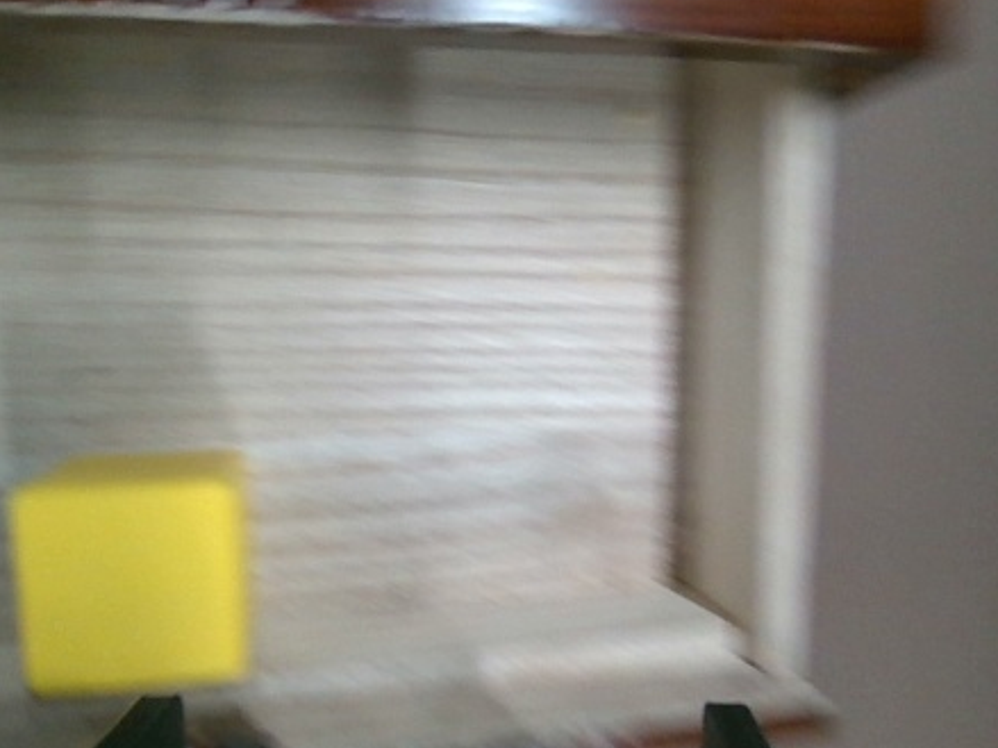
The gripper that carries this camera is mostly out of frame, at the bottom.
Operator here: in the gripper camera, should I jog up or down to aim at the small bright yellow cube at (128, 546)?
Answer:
up
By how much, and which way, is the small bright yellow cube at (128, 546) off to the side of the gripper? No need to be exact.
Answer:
3 inches to the left
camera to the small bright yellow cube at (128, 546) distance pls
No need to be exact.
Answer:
8 inches
